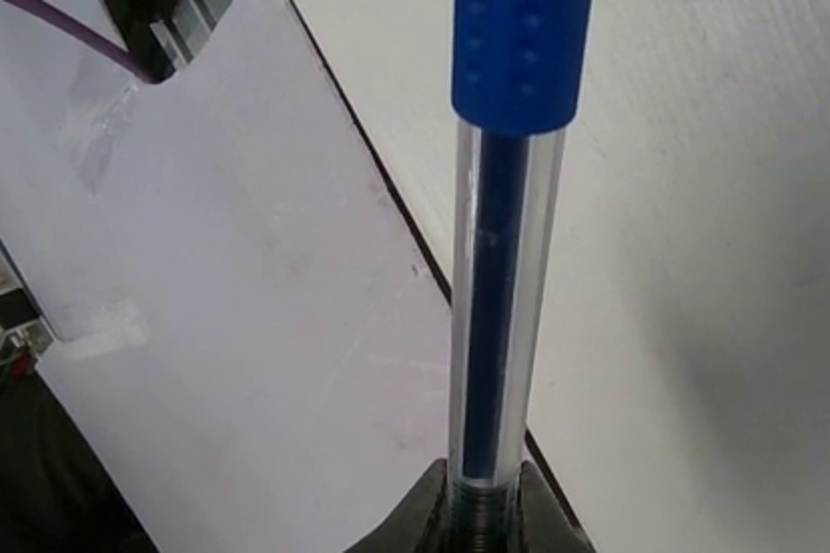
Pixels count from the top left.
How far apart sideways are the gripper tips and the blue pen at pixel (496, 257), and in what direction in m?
0.004m right
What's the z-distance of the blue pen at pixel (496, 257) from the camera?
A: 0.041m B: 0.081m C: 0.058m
B
